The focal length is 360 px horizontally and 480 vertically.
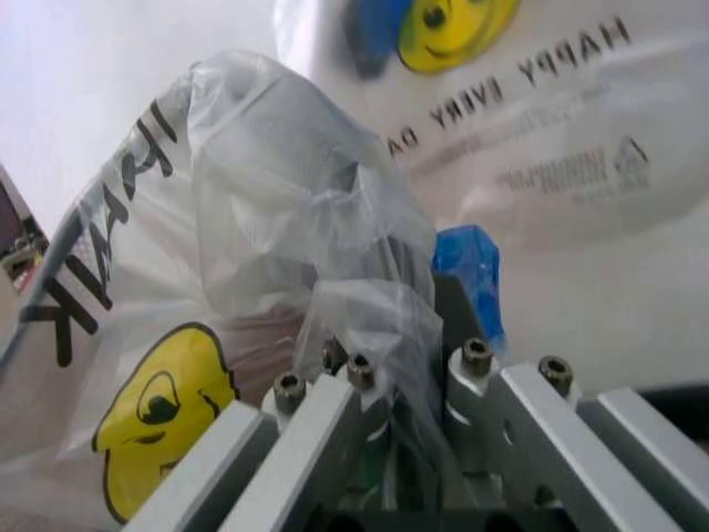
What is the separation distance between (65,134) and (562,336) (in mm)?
709

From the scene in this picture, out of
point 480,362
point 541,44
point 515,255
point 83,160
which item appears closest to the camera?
point 480,362

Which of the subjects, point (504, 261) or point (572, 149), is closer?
point (572, 149)

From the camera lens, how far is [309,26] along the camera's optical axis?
32.2 cm

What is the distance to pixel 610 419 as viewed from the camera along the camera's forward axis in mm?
72

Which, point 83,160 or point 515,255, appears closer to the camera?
point 515,255

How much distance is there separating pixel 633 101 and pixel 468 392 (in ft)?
0.78

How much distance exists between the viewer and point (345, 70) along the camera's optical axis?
33.1cm

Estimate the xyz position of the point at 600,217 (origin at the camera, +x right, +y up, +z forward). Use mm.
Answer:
(192, 29, 272)

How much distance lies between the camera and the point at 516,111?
0.29 meters

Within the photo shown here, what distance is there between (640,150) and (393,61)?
0.19m

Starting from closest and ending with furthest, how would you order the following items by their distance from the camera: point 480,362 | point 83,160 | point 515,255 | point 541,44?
1. point 480,362
2. point 541,44
3. point 515,255
4. point 83,160

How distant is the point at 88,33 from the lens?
45.8cm

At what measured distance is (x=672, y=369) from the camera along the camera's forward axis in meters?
0.33

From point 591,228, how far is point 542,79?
3.81 inches

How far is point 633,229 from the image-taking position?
26.4 cm

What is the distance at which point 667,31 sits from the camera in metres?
0.21

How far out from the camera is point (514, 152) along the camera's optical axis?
0.988ft

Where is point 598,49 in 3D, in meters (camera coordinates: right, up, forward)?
(0.168, 0.111, 0.240)

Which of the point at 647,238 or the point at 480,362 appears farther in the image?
the point at 647,238

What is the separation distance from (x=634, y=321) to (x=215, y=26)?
18.69 inches

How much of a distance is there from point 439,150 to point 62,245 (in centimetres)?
28.8

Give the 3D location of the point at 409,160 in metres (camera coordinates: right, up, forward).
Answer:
(0.057, 0.077, 0.345)
